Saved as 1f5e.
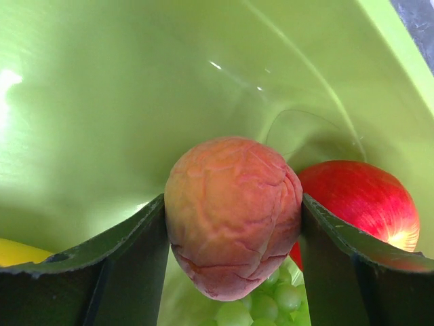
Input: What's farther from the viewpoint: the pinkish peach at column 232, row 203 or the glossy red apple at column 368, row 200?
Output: the glossy red apple
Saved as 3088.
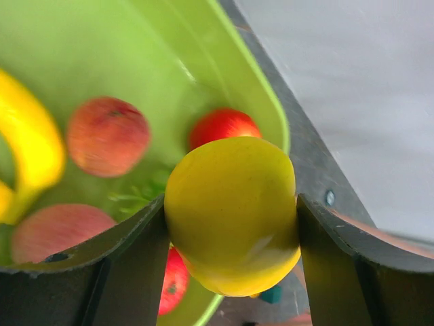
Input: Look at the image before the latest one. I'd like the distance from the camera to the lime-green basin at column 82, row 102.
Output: about 12.5 centimetres
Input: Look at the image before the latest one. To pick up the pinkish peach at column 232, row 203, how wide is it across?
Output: about 6.1 centimetres
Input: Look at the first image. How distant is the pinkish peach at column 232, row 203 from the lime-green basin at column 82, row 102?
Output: about 7.8 centimetres
